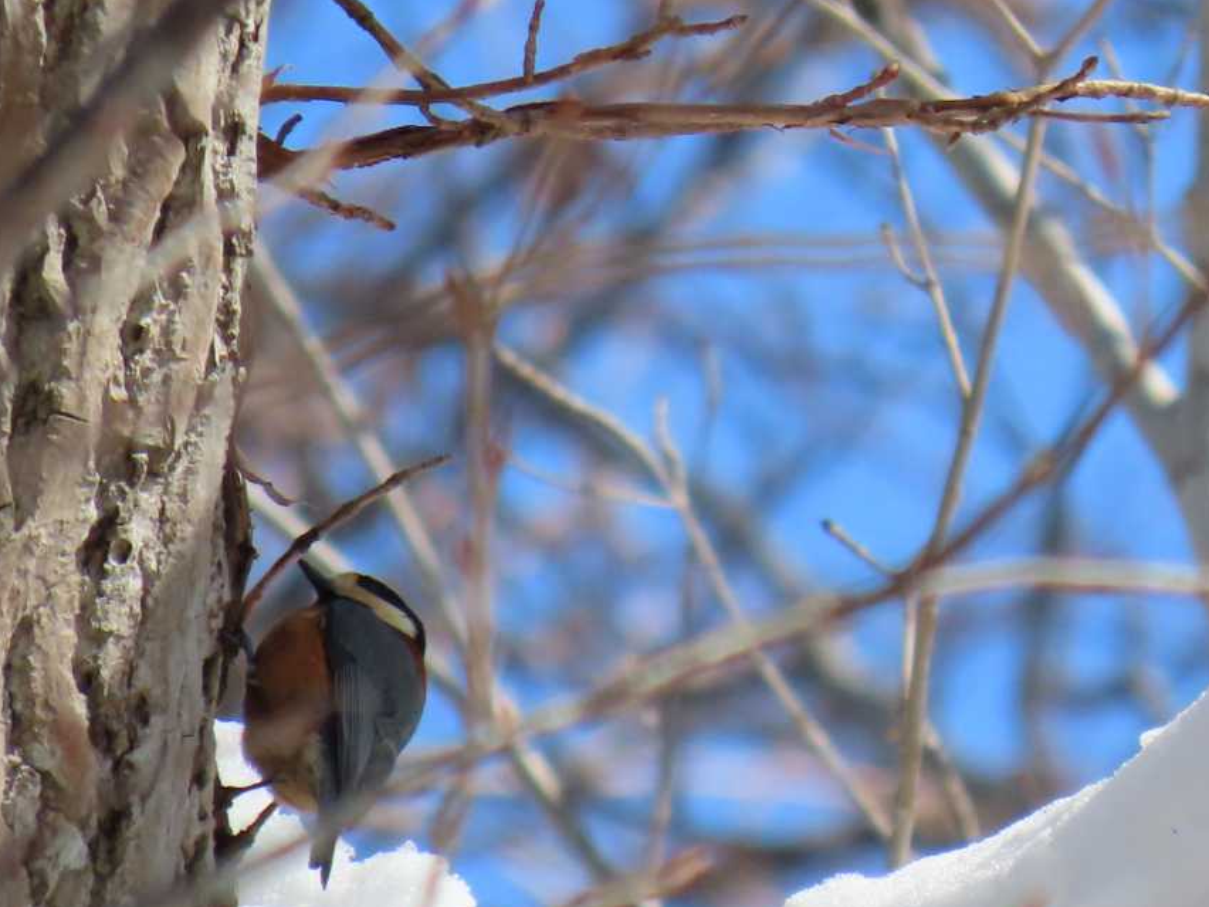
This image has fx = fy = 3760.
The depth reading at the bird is 42 inches.
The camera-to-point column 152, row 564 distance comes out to 32 inches.
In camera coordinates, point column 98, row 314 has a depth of 30 inches.
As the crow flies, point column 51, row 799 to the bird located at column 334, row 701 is 11 inches.
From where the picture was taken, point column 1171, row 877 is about 32 inches away.
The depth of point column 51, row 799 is 31 inches.
